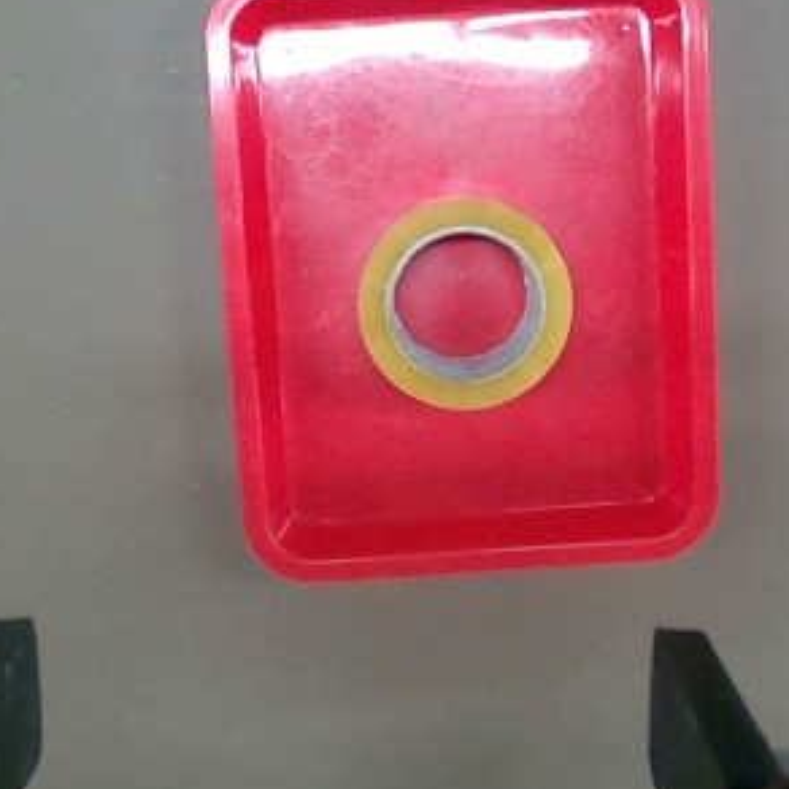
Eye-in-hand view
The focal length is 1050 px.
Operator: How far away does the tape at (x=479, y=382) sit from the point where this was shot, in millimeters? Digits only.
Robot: 550
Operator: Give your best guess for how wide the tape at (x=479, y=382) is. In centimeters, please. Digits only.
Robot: 11.2
